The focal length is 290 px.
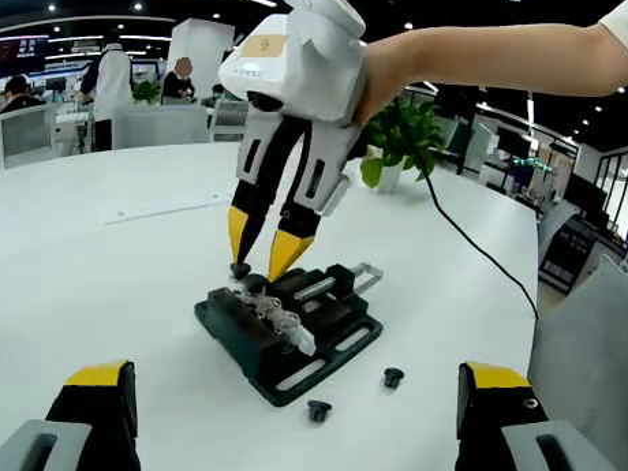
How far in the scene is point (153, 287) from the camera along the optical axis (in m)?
0.282

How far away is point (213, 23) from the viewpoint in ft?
13.389

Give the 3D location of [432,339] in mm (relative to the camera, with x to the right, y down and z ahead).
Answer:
(136, 116, 294)

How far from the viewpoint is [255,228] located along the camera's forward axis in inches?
8.84

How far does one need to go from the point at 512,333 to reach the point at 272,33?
436 millimetres

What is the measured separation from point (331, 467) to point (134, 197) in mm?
556

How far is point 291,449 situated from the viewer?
0.160 m

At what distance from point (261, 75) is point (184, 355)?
220 mm

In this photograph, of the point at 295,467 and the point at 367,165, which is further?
the point at 367,165

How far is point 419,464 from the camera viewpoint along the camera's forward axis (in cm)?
15.6

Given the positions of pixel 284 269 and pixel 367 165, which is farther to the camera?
pixel 367 165

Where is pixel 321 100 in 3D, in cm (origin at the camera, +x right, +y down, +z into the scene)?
(0.5, -7.2, 14.3)

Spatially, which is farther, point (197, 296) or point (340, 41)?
point (197, 296)

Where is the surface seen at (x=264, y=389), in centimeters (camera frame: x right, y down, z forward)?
(-3.7, 11.9, 19.8)

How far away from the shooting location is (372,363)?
0.824 feet

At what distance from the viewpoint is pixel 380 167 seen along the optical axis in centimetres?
74.6

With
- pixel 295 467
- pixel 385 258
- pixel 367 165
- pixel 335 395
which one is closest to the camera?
pixel 295 467

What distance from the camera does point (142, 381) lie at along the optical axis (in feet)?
0.584

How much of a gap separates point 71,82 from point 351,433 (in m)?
5.953

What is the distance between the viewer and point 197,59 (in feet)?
13.693

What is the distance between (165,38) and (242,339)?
665.5 cm

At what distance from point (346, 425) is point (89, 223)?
465mm

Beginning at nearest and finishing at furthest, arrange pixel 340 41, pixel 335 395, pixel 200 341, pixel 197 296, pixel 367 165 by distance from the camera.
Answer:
pixel 340 41
pixel 335 395
pixel 200 341
pixel 197 296
pixel 367 165
